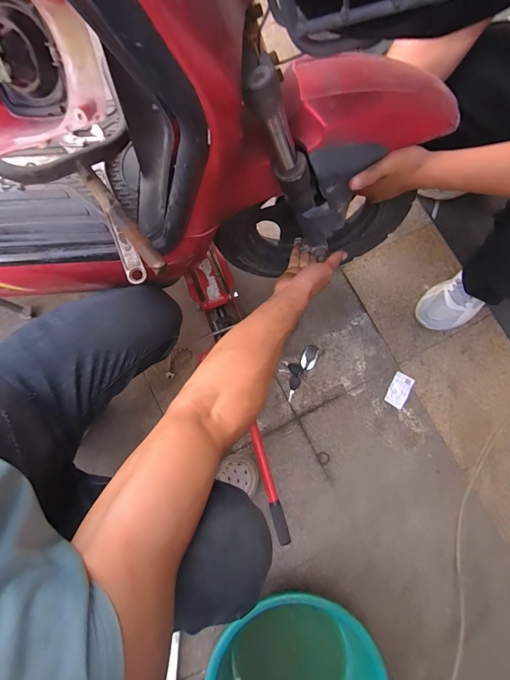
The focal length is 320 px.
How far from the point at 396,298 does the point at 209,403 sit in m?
0.67

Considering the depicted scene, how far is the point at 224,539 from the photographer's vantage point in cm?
30.2

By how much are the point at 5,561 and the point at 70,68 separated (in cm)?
41.9

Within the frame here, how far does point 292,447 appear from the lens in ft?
2.64

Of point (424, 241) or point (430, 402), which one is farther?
point (424, 241)

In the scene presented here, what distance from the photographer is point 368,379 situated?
2.706 ft

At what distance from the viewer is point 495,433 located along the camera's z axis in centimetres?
79.0

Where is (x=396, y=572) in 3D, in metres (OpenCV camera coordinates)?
(0.319, 0.523, 0.719)

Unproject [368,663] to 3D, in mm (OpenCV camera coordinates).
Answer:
(242, 687, 678)

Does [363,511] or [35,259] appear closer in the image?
[35,259]

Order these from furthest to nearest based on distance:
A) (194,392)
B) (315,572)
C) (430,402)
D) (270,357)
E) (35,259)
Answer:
(430,402) > (315,572) > (35,259) > (270,357) > (194,392)

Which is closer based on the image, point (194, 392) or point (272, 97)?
point (272, 97)

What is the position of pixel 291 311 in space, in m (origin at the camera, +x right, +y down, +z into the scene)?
(0.058, -0.045, 0.501)

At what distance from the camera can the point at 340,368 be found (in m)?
0.83

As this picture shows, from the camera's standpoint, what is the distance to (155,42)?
0.22 m

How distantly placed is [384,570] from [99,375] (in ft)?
2.45

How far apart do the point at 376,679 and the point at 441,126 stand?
3.261 feet

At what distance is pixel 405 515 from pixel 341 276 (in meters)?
0.62

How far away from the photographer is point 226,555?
0.972ft

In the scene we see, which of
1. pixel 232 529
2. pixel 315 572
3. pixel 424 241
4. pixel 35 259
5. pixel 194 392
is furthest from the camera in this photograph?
pixel 424 241

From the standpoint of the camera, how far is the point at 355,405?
2.681ft

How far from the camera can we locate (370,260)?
885 mm

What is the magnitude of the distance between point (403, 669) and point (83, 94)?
120.9 centimetres
